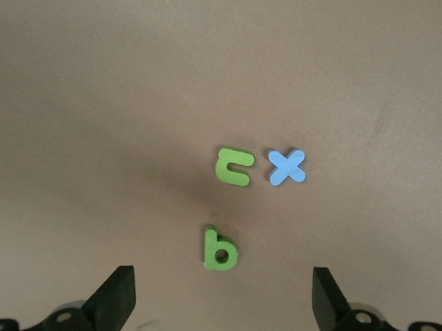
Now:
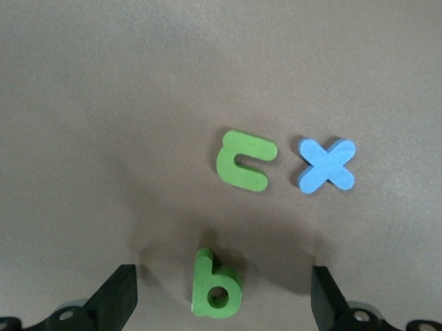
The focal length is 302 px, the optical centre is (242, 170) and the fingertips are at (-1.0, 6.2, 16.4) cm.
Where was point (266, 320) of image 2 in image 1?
[255, 270]
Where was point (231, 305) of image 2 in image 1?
[230, 261]
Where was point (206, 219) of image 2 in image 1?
[210, 205]
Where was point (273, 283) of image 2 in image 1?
[258, 246]
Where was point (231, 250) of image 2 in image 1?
[228, 224]
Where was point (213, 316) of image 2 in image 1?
[219, 269]
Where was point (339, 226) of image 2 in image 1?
[299, 205]
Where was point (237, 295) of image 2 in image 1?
[234, 254]
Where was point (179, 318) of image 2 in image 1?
[196, 272]
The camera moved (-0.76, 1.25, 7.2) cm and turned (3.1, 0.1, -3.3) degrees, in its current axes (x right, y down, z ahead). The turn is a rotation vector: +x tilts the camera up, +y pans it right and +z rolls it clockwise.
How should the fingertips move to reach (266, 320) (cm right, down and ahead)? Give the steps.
Same point in image 1: (255, 270)
Lens distortion: small
Without the rotation = (255, 270) rotated by (-3.1, -0.1, 3.3) degrees = (248, 289)
Disparity in y = 289 - 320 = -31 px
Pixels from centre = 289 - 170 = 119 px
Depth = (focal length × move down - pixels from centre × move ahead) / disparity = (302 × 1.25 - 119 × 7.2) / (-31) = (377.5 - 856.8) / (-31) = -479.3 / (-31) = 15.5 cm
Right of the camera = (x - centre x) × depth / focal length = (266 - 242) × 15.5 / 302 = 1.2 cm
Down from the camera = (y - centre y) × depth / focal length = (320 - 170) × 15.5 / 302 = 7.7 cm
From the fingertips = (right, down, depth) - fingertips = (1.2, 7.7, 15.5) - (-1.0, 6.2, 16.4) = (2.2, 1.5, -0.9) cm
If I closed now, would that point be between the fingertips? maybe
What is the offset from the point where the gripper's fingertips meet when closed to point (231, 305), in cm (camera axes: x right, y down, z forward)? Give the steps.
Same point in image 1: (230, 261)
Lens distortion: small
Without the rotation = (230, 261) rotated by (-3.1, -0.1, 3.3) degrees = (223, 278)
Disparity in y = 278 - 305 = -27 px
Pixels from centre = 278 - 170 = 108 px
Depth = (focal length × move down - pixels from centre × move ahead) / disparity = (302 × 1.25 - 108 × 7.2) / (-27) = (377.5 - 777.6) / (-27) = -400.1 / (-27) = 14.8 cm
Right of the camera = (x - centre x) × depth / focal length = (231 - 242) × 14.8 / 302 = -0.5 cm
Down from the camera = (y - centre y) × depth / focal length = (305 - 170) × 14.8 / 302 = 6.6 cm
From the fingertips = (right, down, depth) - fingertips = (-0.5, 6.6, 14.8) - (-1.0, 6.2, 16.4) = (0.5, 0.4, -1.6) cm
If I closed now, would that point be between the fingertips? yes
